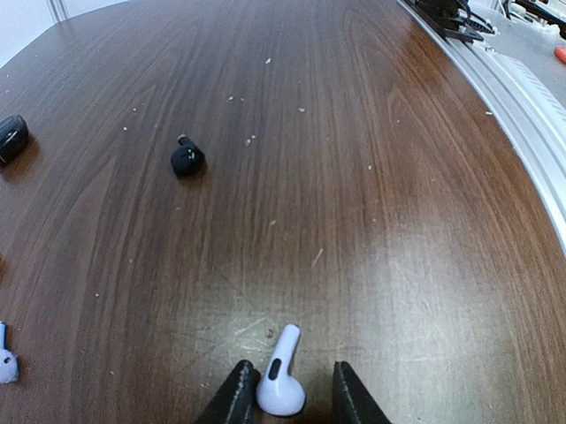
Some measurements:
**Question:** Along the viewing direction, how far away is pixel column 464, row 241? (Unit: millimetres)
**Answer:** 128 millimetres

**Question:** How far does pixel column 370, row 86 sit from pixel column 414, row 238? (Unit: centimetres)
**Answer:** 12.9 centimetres

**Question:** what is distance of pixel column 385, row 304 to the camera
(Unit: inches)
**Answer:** 4.4 inches

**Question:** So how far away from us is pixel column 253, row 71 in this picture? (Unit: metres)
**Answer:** 0.211 metres

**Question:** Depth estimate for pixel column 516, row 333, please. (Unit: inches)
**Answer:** 4.0 inches

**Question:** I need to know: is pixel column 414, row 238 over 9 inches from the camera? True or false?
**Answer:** false

